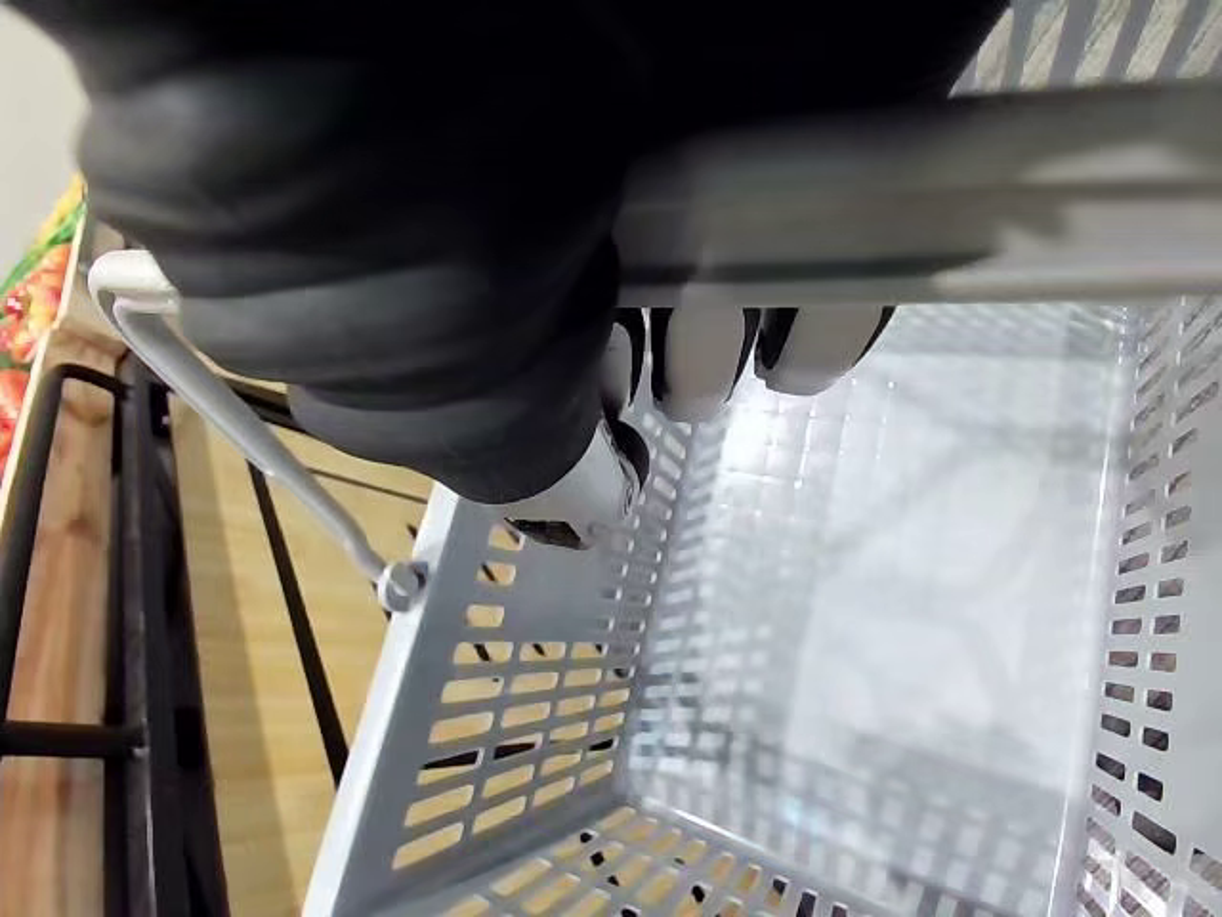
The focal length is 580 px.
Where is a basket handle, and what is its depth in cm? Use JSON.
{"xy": [1070, 172], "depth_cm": 5.4}
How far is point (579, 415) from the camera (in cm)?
7.9
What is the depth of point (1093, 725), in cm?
24.3
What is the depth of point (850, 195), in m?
0.06
